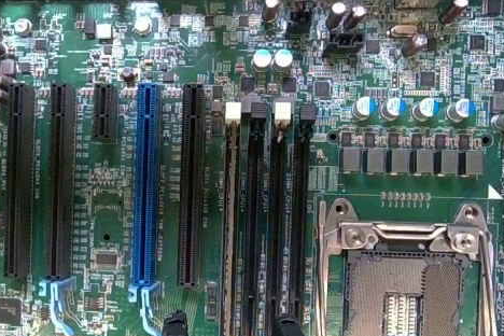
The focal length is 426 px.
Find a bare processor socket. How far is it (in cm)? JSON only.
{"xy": [407, 304], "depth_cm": 18.6}
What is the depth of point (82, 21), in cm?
20.0
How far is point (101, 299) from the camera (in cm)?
19.9
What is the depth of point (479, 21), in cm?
18.5
